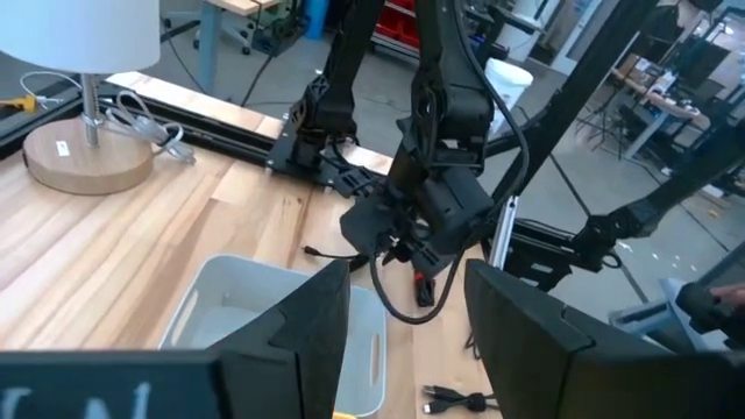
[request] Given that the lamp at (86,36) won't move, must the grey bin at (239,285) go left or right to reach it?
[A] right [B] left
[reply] B
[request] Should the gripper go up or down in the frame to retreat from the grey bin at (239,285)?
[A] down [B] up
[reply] B
